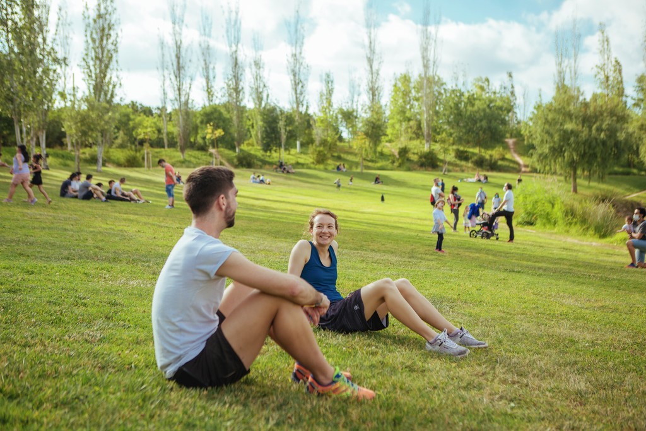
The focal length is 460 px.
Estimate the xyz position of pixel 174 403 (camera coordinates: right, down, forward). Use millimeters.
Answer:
(-888, 1124, 2771)

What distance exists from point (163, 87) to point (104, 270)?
65897 mm

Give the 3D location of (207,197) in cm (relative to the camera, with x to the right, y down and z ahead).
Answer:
(-73, -11, 291)

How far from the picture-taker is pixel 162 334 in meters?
2.90

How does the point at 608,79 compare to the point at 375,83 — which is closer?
the point at 608,79

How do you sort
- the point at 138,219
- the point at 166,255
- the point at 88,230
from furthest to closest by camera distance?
1. the point at 138,219
2. the point at 88,230
3. the point at 166,255

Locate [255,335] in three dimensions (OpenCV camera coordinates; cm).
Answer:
(-43, 77, 296)

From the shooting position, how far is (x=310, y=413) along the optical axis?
111 inches

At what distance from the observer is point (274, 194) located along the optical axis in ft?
115

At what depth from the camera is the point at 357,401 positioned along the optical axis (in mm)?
3051

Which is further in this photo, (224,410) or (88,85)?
(88,85)

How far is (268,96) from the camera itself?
243ft

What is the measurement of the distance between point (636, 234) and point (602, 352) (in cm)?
972

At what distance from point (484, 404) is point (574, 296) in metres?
5.61

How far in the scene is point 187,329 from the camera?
288cm

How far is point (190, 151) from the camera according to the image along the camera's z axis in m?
64.2

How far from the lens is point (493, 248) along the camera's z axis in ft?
48.9

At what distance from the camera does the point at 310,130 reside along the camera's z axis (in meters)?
73.1

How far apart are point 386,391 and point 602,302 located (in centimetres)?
591

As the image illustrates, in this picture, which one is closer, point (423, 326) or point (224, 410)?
point (224, 410)

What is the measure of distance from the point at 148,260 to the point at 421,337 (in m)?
5.43

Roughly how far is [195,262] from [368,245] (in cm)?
1054

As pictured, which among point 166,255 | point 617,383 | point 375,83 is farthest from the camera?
point 375,83
